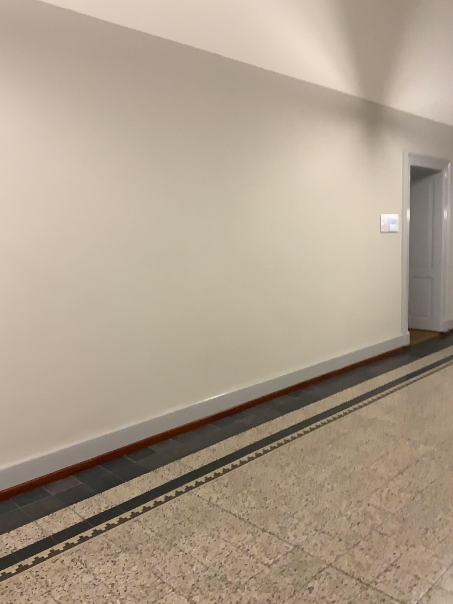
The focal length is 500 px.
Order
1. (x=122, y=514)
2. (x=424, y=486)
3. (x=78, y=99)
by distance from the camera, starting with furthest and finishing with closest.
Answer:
(x=78, y=99), (x=424, y=486), (x=122, y=514)

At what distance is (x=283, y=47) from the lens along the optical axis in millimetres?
4621

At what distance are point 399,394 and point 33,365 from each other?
327 centimetres

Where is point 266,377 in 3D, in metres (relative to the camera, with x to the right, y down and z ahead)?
(0.39, 0.77, 4.72)

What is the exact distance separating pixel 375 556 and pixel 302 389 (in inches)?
103

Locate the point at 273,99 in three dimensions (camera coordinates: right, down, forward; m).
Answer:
(0.44, -1.80, 4.60)

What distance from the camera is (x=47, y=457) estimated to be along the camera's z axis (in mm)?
3217

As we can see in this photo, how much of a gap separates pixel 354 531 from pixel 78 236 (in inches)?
95.2

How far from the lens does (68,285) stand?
10.8ft

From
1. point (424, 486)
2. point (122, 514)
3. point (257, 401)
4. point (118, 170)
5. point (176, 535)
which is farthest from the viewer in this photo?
point (257, 401)

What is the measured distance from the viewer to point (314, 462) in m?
3.39

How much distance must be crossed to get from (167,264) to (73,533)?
1.97 m

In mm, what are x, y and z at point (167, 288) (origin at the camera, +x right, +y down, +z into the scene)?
(-450, -58, 3881)

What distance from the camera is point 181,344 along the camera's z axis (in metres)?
4.02

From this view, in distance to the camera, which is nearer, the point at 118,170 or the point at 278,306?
the point at 118,170

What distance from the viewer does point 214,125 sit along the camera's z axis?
4129 mm

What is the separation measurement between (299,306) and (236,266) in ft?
3.10

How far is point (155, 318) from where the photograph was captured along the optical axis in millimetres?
3818

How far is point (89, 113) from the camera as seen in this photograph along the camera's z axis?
3.33 meters

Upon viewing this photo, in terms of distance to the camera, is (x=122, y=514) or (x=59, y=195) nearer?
(x=122, y=514)

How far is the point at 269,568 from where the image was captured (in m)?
2.34

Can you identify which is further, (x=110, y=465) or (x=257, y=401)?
(x=257, y=401)

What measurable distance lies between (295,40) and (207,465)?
12.6 feet
